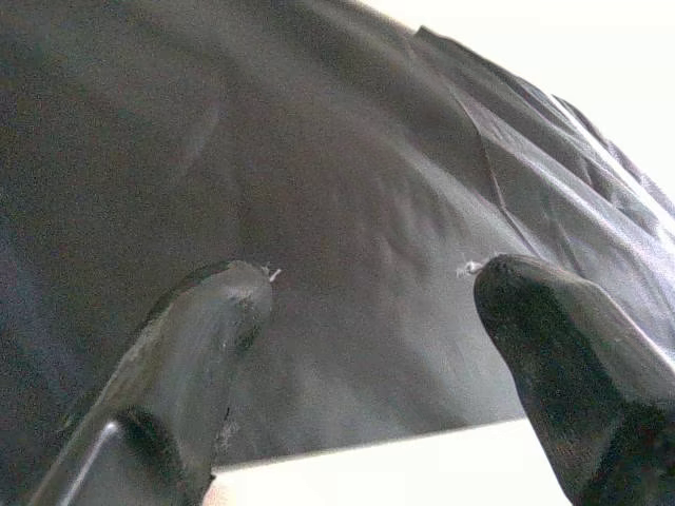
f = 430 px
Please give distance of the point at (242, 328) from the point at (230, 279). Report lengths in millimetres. About 10 mm
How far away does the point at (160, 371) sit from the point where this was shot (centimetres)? About 5.9 cm
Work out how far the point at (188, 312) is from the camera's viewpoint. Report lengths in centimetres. About 6.8 cm
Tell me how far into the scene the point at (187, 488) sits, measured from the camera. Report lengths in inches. About 2.5 in
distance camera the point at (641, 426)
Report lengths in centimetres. About 5.6 cm
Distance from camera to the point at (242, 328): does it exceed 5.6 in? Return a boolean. False
